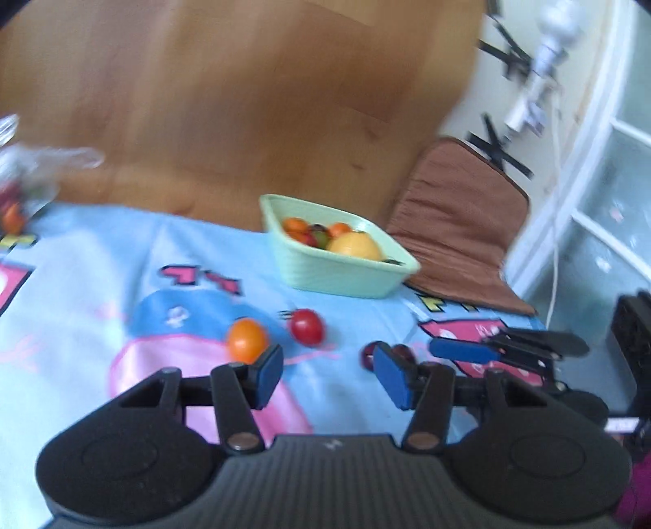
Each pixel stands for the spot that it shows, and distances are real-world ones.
(1) Distance, pixel 420,140 to pixel 289,253?
Solution: About 0.302 m
(2) In this picture, how far from the camera is the red tomato seen at 307,326?
Solution: About 0.229 m
(3) Give the pixel coordinates of an orange tomato.
Solution: 247,340
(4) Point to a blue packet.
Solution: Blue packet not found
